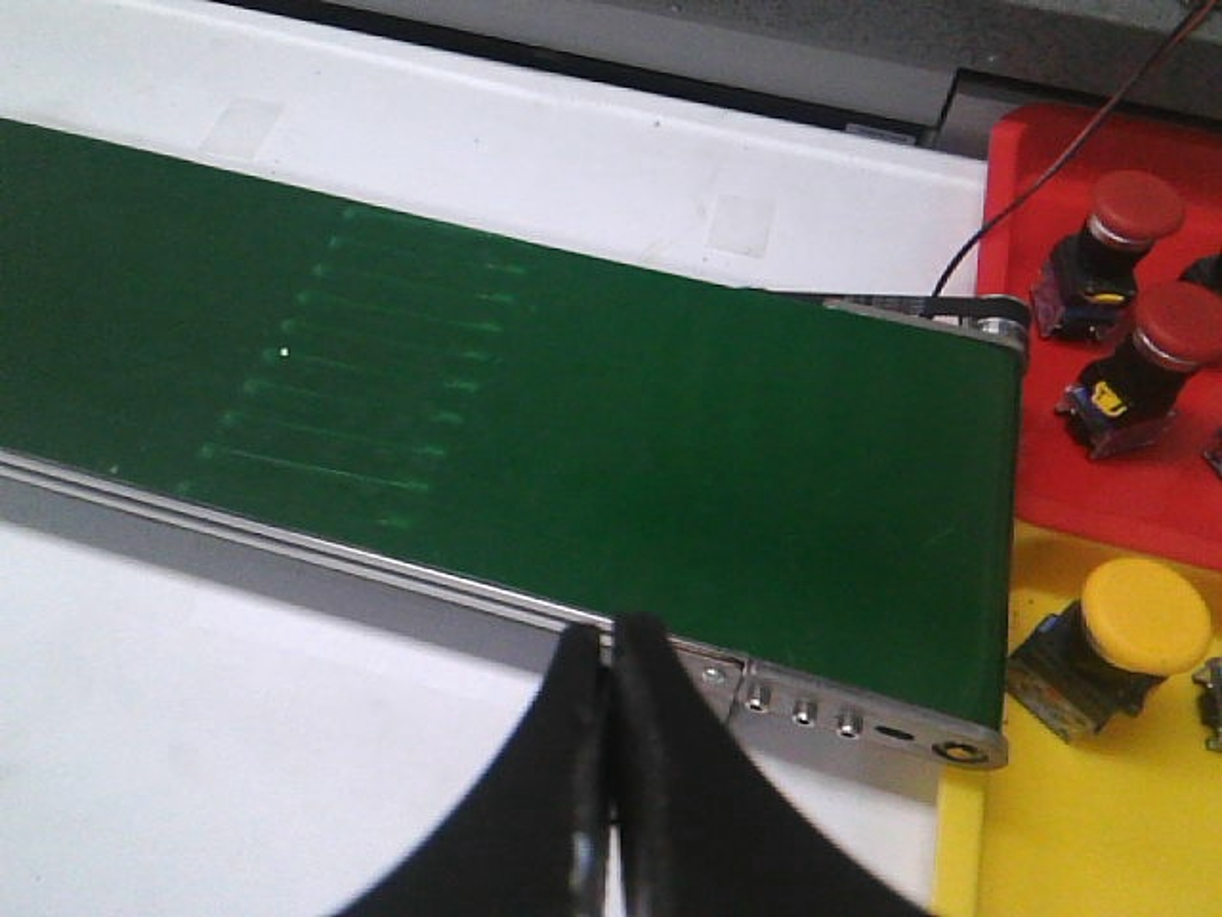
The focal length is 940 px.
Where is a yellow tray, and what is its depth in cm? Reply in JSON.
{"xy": [1104, 822], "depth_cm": 33.1}
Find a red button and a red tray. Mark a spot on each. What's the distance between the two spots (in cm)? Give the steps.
Red button: pixel (1138, 209), depth ≈ 38.7 cm
Red tray: pixel (1152, 501), depth ≈ 40.0 cm
Difference across the image ≈ 12.1 cm
Depth difference = 40.0 − 38.7 = 1.3 cm
Straight-line distance = √(difference across the image² + depth difference²) = √(12.1² + 1.3²) = 12.2 cm
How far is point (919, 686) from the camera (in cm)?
28.7
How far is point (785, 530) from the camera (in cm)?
31.6
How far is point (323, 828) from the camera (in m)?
0.33
